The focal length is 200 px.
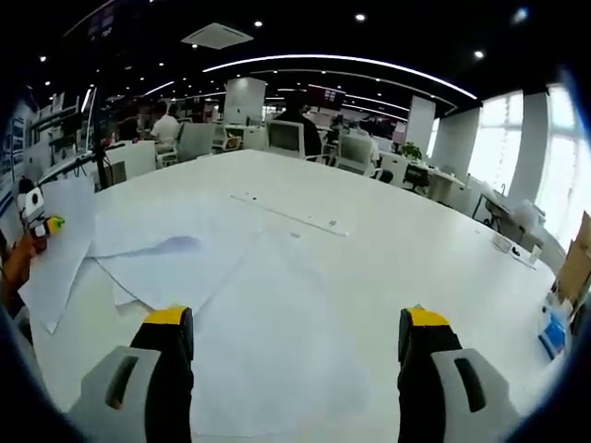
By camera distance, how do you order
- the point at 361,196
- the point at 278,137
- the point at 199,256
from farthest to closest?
1. the point at 278,137
2. the point at 361,196
3. the point at 199,256

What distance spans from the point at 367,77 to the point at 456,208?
12.786 ft

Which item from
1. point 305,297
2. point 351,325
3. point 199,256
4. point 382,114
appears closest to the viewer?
point 351,325

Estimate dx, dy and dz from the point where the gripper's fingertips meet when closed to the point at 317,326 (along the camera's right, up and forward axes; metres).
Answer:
(0.013, -0.060, 0.070)

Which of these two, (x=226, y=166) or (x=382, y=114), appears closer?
(x=226, y=166)

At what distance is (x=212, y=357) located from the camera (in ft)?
0.471

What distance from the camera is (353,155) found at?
2.195 meters

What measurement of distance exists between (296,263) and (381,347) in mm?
172

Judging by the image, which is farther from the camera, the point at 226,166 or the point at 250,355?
the point at 226,166

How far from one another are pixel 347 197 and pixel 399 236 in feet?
0.737

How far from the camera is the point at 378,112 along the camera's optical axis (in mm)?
4827

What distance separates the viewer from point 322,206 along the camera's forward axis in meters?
0.491

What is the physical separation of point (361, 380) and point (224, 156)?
99.3 centimetres

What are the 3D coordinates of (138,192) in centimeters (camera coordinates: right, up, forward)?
(-46.4, 9.5, 43.3)

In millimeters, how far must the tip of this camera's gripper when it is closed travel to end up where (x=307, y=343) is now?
85

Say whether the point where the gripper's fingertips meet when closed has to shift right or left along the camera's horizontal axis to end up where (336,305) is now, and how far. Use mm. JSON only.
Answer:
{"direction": "right", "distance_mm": 40}

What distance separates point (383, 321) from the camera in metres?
0.207

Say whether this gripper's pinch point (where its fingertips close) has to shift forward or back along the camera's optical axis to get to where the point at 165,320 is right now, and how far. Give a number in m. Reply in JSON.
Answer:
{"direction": "back", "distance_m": 0.062}

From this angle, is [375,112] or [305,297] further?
[375,112]

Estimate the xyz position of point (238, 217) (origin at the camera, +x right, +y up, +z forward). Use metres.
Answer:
(-0.116, 0.014, 0.385)

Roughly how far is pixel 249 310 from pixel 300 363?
0.084m

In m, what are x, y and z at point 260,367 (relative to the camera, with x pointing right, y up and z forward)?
(-0.033, -0.136, 0.145)

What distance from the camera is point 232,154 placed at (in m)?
0.927

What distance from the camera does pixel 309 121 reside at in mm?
1647

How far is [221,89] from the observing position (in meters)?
4.656

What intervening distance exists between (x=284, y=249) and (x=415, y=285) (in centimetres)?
22.9

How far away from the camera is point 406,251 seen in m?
0.355
